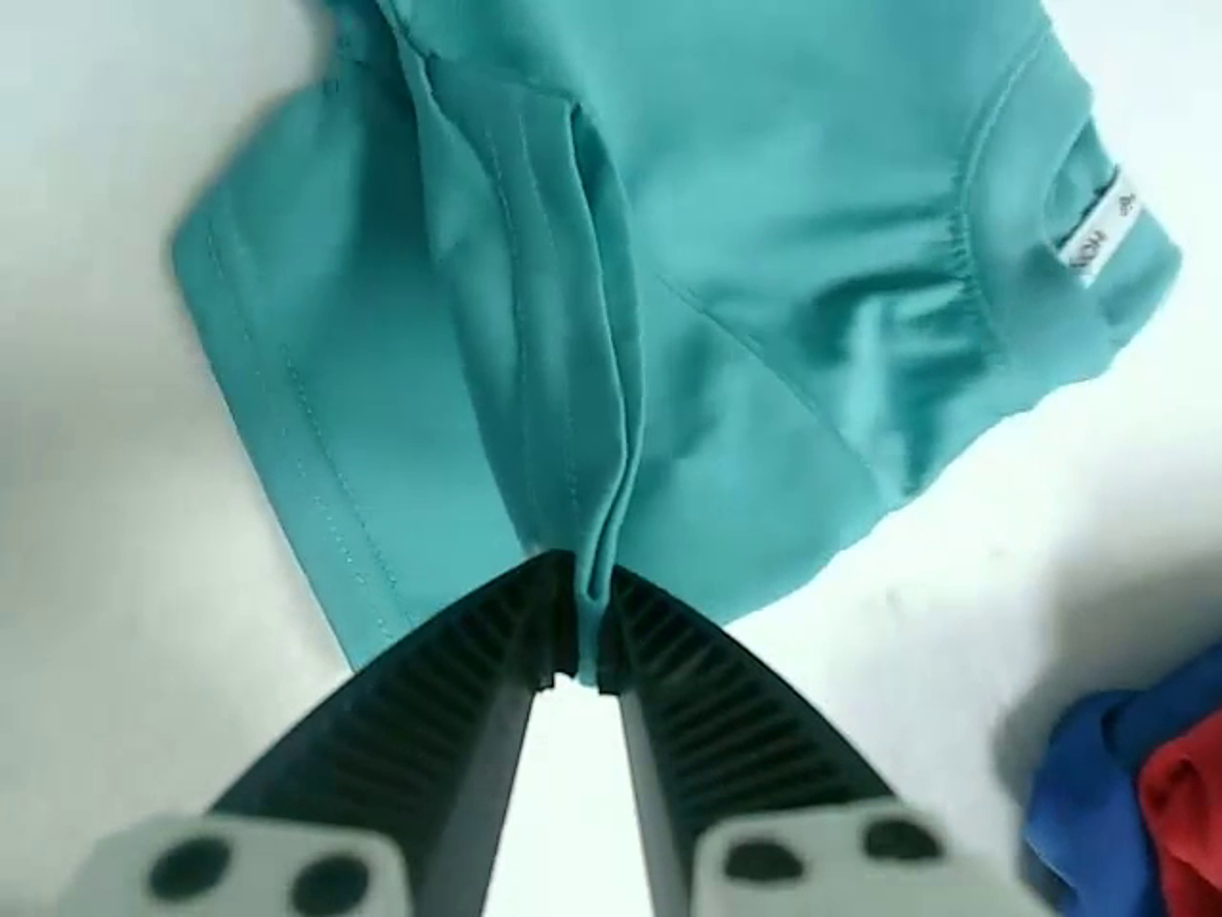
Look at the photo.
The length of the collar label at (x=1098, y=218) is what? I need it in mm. 24 mm
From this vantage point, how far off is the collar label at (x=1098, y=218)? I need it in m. 0.203 m
